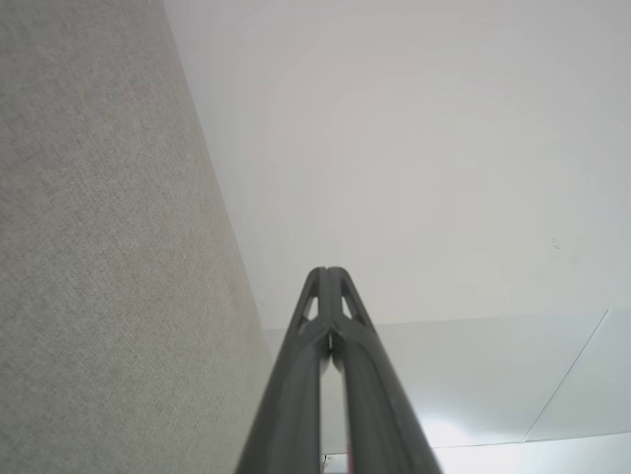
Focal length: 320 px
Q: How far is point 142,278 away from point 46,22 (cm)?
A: 16.1 cm
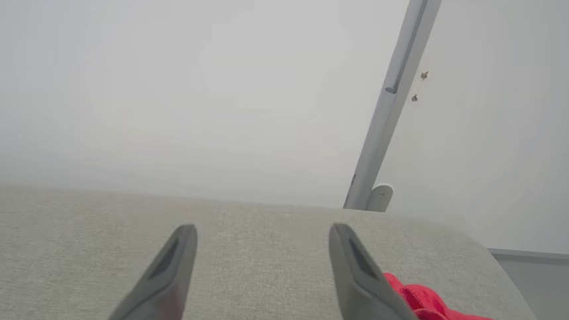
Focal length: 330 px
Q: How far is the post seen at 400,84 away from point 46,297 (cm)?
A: 59.7 cm
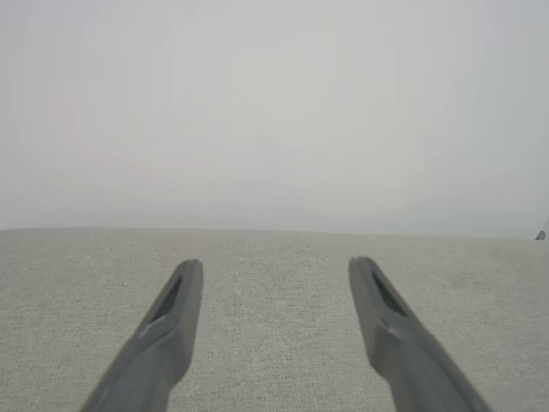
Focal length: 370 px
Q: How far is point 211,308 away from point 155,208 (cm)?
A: 31.2 cm
